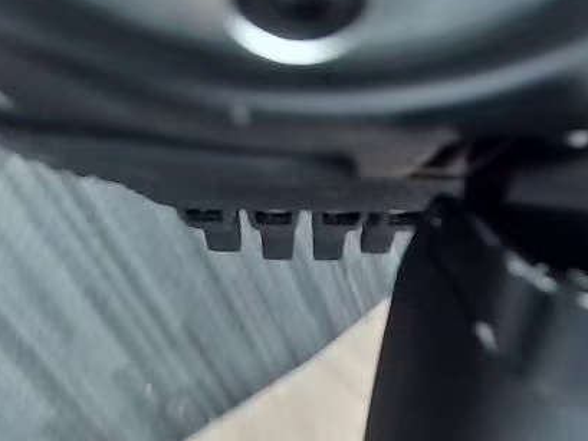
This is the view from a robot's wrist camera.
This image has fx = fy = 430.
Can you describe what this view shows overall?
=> This is a blurry close-up of dark, shiny parts, with a rounded one across the top and a black one at the lower right. A row of short black prongs hangs down in the middle. Behind them are a grey, streaky surface and a patch of pale beige.
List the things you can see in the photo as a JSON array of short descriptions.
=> ["dark rounded part with a shiny ring", "row of short black prongs", "black part at the lower right", "grey streaky surface", "pale beige surface"]
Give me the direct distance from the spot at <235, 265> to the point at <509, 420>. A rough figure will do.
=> Roughly 74 cm
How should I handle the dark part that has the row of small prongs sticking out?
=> Gently, without bending the prongs.
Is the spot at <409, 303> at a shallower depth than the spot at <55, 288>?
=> Yes
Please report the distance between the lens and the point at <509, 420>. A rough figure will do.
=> Roughly 4 cm
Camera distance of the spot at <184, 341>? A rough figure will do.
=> Roughly 75 cm
